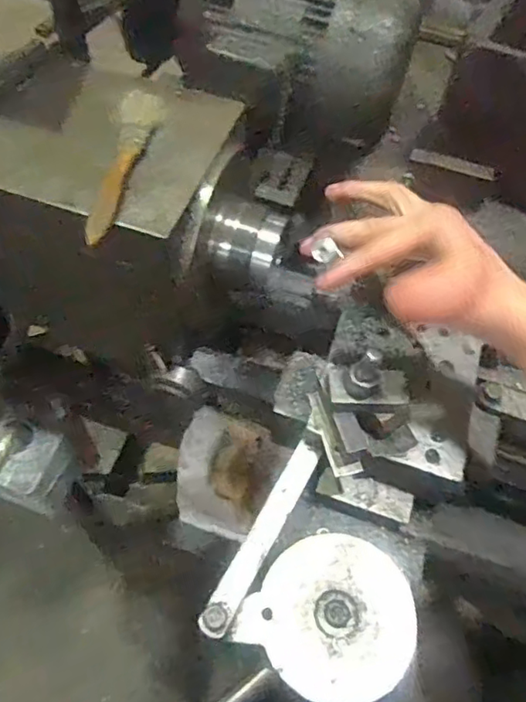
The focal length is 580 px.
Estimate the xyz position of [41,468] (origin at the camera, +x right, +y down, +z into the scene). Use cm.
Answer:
(-26.0, 13.7, 68.7)

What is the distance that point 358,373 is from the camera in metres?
0.389

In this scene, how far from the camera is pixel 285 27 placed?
2.077ft

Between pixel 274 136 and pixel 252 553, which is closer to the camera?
pixel 252 553

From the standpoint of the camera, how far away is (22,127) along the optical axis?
1.433 feet

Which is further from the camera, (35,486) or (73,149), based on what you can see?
(35,486)

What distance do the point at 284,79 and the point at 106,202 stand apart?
0.336m

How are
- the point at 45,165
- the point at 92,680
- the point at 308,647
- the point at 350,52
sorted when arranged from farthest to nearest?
the point at 92,680 → the point at 350,52 → the point at 45,165 → the point at 308,647

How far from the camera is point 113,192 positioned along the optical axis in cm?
39.4

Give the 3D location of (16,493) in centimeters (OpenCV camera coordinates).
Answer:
(-28.6, 16.4, 68.1)

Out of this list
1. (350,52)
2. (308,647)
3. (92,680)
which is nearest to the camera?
(308,647)

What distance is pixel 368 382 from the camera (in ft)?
1.282

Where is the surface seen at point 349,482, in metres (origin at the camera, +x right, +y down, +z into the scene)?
(0.066, 0.099, 0.450)

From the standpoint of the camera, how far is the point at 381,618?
396 mm

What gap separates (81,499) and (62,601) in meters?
0.282

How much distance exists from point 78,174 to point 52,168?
0.021 metres

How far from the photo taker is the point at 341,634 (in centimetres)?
39.2

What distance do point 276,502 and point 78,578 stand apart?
110.2 centimetres

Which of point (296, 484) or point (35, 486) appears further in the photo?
point (35, 486)

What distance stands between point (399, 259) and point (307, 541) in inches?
8.25

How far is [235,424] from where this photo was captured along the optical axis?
0.642 metres

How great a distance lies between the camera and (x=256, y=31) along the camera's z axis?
0.635m

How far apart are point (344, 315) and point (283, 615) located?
229 mm
